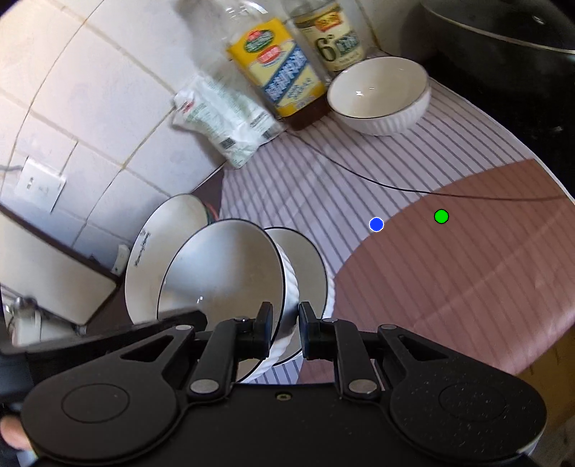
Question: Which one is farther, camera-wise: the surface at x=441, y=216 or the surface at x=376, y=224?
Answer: The surface at x=376, y=224 is farther.

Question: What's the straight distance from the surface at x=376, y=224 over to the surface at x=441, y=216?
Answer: approx 64 mm

